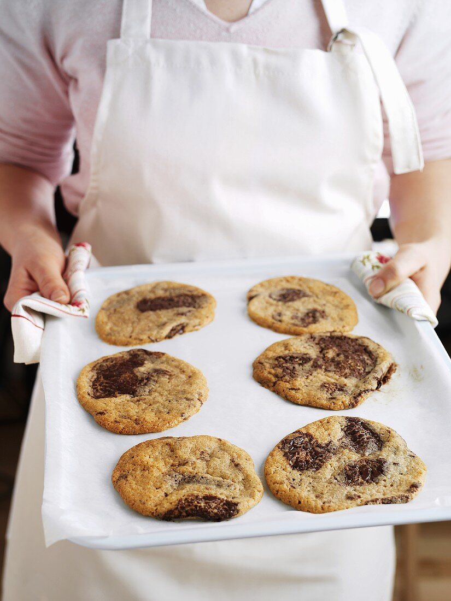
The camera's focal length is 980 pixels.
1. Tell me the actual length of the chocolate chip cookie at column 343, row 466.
approx. 4.3 inches
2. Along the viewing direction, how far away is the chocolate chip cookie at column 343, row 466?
approx. 26.1 inches
